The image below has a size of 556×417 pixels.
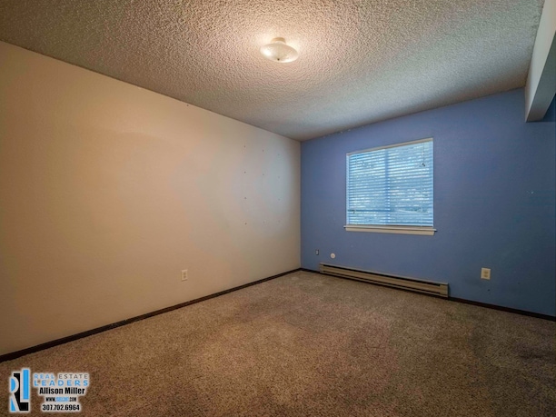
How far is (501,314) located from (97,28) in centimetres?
422

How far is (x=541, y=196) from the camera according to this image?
2.41 metres

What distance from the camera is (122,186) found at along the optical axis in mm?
2342

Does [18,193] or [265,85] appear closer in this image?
[18,193]

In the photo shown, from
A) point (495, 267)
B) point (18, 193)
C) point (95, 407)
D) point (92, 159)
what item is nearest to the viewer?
point (95, 407)

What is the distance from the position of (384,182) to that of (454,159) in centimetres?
83

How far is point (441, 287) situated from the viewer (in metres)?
2.92

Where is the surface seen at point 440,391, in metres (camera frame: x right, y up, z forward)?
(0.94, -1.06, 1.43)

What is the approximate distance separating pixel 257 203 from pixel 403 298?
2.25 m

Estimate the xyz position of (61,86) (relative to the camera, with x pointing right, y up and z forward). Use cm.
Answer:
(-177, 99, 202)

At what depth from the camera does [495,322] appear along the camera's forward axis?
2.29 meters

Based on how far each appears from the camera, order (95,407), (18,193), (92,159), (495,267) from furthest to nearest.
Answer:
(495,267), (92,159), (18,193), (95,407)

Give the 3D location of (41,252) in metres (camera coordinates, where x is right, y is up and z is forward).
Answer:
(-1.86, -0.34, 1.92)

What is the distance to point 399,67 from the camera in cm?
218

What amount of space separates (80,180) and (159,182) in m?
0.67

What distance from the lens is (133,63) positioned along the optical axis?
2.08m

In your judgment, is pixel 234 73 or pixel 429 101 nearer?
pixel 234 73

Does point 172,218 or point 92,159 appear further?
point 172,218

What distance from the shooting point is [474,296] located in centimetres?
275

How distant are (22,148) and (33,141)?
9 centimetres

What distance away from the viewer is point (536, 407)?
1.30 metres

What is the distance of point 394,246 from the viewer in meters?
3.37

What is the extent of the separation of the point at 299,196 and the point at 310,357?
2950 mm
